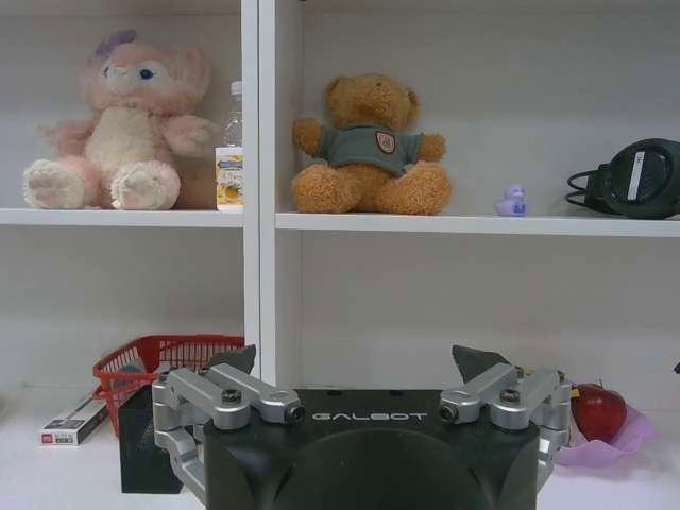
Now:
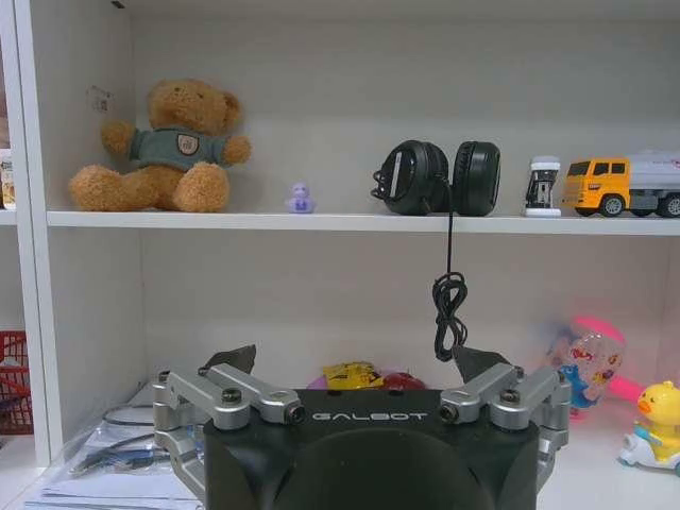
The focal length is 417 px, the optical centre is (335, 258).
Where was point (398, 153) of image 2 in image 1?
[639, 152]
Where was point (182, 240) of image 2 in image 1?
[346, 242]
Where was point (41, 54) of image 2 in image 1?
[276, 48]
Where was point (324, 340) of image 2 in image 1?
[491, 346]
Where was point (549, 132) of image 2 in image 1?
out of view
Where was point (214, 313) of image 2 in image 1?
[376, 318]
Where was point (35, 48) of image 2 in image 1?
[275, 42]
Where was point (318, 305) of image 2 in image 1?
[487, 309]
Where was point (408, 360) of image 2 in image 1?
[579, 367]
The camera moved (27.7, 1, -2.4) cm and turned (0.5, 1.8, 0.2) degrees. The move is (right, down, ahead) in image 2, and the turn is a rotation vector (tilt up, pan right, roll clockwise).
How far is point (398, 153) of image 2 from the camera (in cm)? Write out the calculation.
Match in image 1: (639, 152)
Lens distortion: small
Corrected for the turn = (639, 152) rotated by (-0.5, -1.8, -0.2) degrees = (618, 157)
Parallax in x = 618 - 398 = 220 px
Pixels from centre = 618 - 335 = 283 px
Depth = (focal length · move right - pixels from centre · move ahead) / parallax = (417 · 27.7 - 283 · (-2.4)) / 220 = (11550.9 - (-679.2)) / 220 = 12230.1 / 220 = 55.6 cm
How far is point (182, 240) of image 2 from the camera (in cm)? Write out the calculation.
Match in image 1: (346, 242)
Lens distortion: small
Corrected for the turn = (346, 242) rotated by (-0.5, -1.8, -0.2) degrees = (333, 246)
Parallax in x = 333 - 182 = 151 px
Pixels from centre = 333 - 335 = -2 px
Depth = (focal length · move right - pixels from centre · move ahead) / parallax = (417 · 27.7 - (-2) · (-2.4)) / 151 = (11550.9 - 4.8) / 151 = 11546.1 / 151 = 76.5 cm
